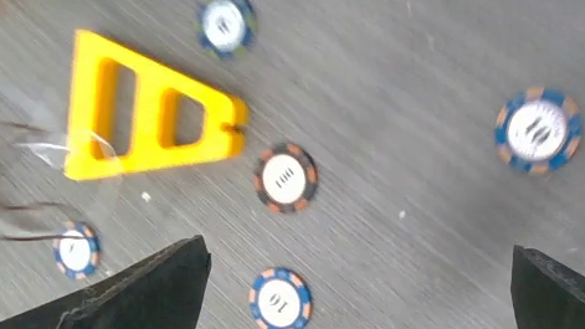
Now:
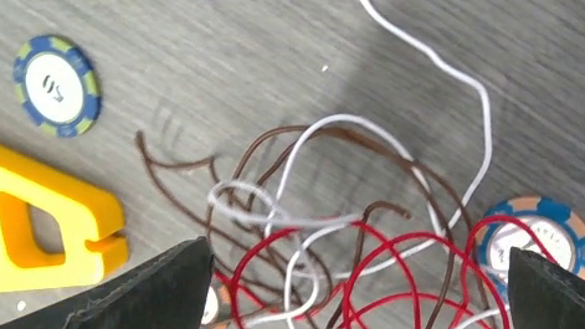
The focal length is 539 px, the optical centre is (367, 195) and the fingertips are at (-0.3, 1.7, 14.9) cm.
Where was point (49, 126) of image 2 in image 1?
[211, 49]
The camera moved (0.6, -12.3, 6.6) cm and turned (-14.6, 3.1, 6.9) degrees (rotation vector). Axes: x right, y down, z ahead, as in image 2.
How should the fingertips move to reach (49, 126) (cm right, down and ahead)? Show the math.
In image 1: (211, 49)
Lens distortion: small
With the camera's turn undone = (211, 49) rotated by (14.6, -3.1, -6.9) degrees = (132, -92)
Parallax in y = -92 - 126 = -218 px
Pixels from centre = -92 - 195 = -287 px
Depth = (focal length * move down - pixels from centre * move ahead) / parallax = (539 * (-12.3) - (-287) * 6.6) / (-218) = (-6629.7 - (-1894.2)) / (-218) = -4735.5 / (-218) = 21.7 cm
Right of the camera = (x - centre x) * depth / focal length = (49 - 367) * 21.7 / 539 = -12.8 cm
Down from the camera = (y - centre y) * depth / focal length = (126 - 195) * 21.7 / 539 = -2.8 cm
From the fingertips = (right, down, depth) - fingertips = (-12.8, -2.8, 21.7) - (-0.3, 1.7, 14.9) = (-12.5, -4.5, 6.8) cm
Between the fingers? no
